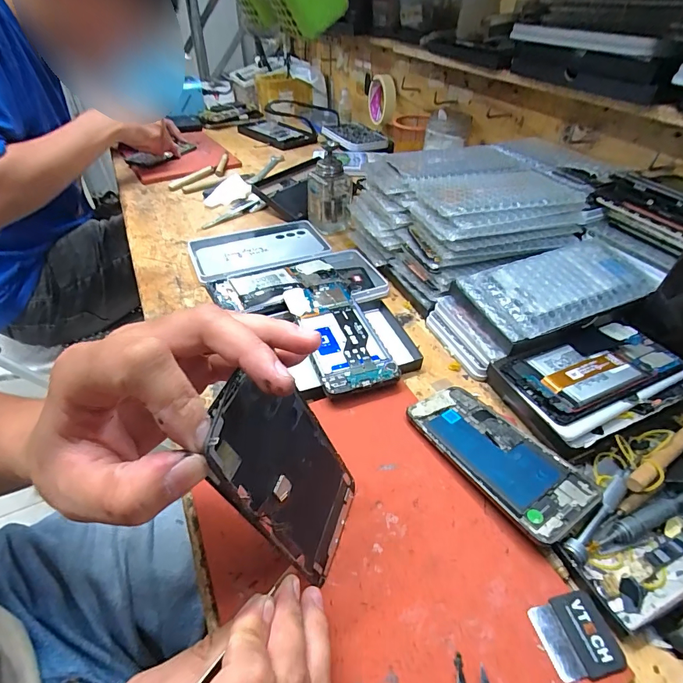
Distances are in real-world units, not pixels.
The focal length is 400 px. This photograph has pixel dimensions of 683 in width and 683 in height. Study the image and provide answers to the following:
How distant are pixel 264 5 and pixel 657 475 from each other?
0.547 metres

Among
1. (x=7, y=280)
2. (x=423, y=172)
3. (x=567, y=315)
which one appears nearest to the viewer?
(x=567, y=315)

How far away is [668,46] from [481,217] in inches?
7.73

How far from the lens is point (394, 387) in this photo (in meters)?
0.370

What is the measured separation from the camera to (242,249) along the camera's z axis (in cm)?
53.7

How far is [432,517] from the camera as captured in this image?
0.937 ft

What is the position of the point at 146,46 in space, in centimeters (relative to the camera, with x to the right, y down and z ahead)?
(-36.0, -54.6, 73.3)

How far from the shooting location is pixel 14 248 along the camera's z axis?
66.0 cm

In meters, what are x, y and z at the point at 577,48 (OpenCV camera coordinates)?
(0.228, -0.283, 0.384)

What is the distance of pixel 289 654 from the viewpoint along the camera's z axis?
0.590ft

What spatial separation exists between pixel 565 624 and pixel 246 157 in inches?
33.99

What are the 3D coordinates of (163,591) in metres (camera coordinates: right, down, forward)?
(-0.162, 0.226, 0.359)

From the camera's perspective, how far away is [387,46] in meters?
0.711

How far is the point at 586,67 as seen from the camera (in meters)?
0.392

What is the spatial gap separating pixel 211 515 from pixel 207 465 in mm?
146

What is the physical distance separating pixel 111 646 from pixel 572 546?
382 millimetres

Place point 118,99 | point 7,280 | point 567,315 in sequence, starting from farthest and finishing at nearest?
1. point 118,99
2. point 7,280
3. point 567,315

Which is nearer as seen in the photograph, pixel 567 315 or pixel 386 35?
pixel 567 315

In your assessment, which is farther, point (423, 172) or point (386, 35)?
point (386, 35)

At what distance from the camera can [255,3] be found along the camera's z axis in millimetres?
421

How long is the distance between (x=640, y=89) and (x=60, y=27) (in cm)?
96.2

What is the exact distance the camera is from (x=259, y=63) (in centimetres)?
103.3

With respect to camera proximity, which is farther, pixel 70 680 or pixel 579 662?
pixel 70 680
